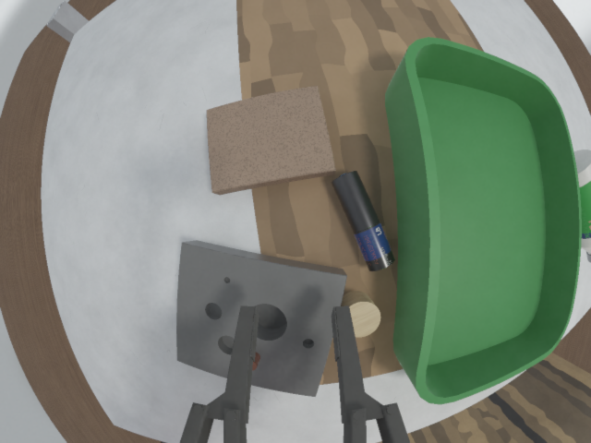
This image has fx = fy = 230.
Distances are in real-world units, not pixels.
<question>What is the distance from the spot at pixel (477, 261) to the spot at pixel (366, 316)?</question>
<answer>About 0.118 m.</answer>
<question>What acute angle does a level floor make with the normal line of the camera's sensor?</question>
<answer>About 86 deg.</answer>
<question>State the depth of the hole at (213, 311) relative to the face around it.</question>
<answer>About 0.006 m.</answer>
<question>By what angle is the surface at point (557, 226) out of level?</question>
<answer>About 90 deg.</answer>
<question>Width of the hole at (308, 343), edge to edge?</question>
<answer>About 0.008 m.</answer>
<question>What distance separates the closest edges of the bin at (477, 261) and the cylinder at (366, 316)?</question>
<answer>About 0.021 m.</answer>
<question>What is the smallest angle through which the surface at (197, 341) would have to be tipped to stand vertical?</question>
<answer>About 90 deg.</answer>
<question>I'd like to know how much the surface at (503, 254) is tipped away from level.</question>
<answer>About 0 deg.</answer>
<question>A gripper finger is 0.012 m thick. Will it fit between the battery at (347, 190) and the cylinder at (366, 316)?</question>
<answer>Yes.</answer>
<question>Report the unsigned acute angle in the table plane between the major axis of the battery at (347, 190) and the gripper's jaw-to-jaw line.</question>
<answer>About 66 deg.</answer>
